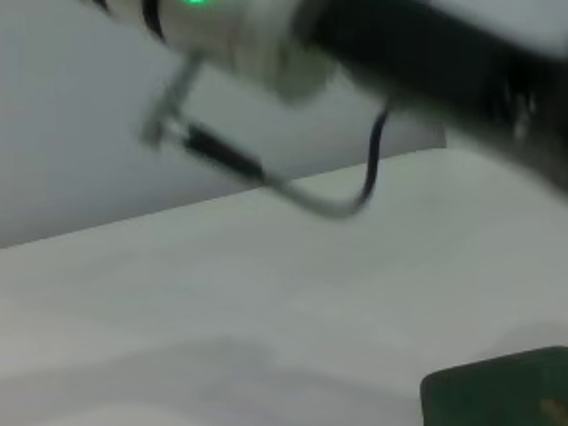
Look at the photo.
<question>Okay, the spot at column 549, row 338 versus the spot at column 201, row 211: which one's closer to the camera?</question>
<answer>The spot at column 549, row 338.</answer>
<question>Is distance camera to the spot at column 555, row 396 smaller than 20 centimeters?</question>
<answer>No.</answer>
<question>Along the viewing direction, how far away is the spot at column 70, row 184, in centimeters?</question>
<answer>84.5 centimeters.</answer>
